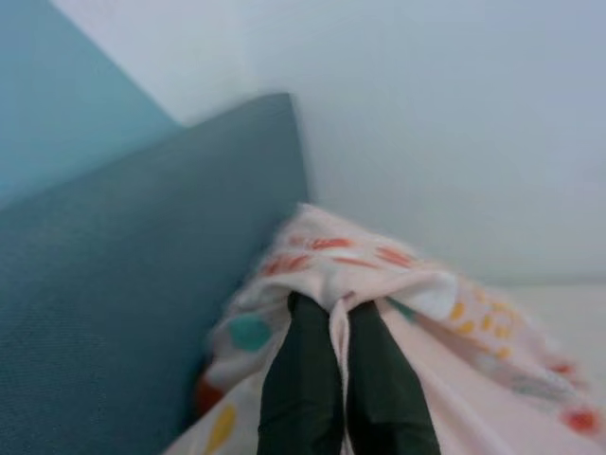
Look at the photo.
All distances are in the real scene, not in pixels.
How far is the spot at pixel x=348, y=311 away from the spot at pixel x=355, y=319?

3 mm

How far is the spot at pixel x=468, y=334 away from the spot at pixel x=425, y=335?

19 mm

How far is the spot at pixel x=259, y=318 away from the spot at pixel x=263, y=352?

11 mm

